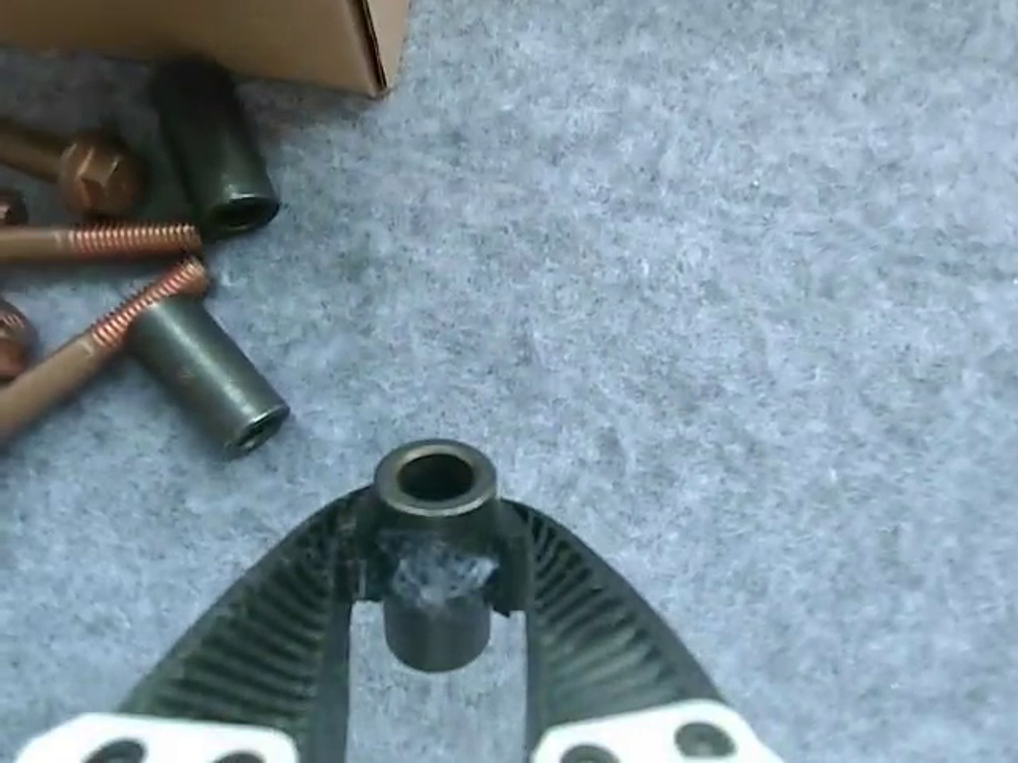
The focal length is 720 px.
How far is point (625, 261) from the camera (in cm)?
16.6
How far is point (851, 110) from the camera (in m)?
0.17
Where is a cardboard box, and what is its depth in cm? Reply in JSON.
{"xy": [334, 43], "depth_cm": 14.8}
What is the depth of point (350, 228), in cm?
16.9
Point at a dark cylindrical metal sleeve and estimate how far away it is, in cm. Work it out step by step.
Location: (178, 340)
Edges: (149, 309), (269, 438)
Size in the image = √((269 - 149)² + (438 - 309)²) = 176 px
Physical size ≈ 3.7 cm
Distance = focal length × physical size / size in the image = 720 × 3.7 / 176 = 15.1 cm
